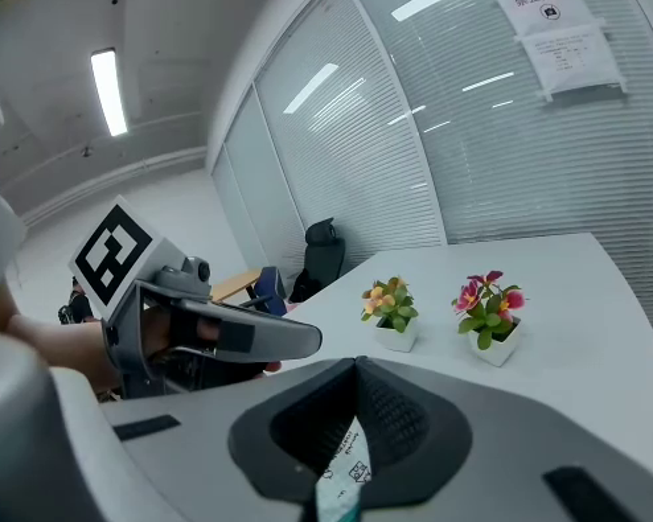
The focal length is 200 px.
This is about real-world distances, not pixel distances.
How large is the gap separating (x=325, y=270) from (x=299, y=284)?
19.8cm

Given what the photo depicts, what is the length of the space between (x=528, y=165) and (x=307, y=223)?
4.652 feet

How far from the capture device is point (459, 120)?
575 millimetres

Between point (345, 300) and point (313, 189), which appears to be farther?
point (313, 189)

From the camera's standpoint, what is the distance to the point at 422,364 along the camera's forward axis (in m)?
0.313

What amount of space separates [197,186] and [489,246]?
12.501 feet

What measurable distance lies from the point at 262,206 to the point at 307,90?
1254 mm

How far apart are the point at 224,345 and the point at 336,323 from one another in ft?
1.584

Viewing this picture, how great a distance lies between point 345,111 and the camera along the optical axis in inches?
36.04

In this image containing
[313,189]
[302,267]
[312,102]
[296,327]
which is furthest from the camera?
[302,267]

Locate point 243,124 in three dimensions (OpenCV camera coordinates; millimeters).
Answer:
(-848, -1329, 1723)

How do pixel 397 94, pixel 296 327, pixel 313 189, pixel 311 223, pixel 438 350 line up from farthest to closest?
pixel 311 223, pixel 313 189, pixel 397 94, pixel 438 350, pixel 296 327

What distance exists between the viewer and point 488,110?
1.566 ft

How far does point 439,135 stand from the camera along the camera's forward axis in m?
0.657

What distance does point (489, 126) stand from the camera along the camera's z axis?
19.75 inches

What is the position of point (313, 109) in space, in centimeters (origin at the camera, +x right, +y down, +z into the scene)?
(-10.1, -92.1, 105.4)

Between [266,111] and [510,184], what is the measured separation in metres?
1.726

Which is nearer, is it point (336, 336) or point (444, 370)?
point (444, 370)

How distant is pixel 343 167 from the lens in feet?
3.567

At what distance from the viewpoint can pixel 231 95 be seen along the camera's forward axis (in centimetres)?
165.6

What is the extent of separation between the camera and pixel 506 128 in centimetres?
45.9

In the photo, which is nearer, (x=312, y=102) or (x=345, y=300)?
(x=345, y=300)

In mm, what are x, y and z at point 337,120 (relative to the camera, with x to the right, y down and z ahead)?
(42, -774, 976)
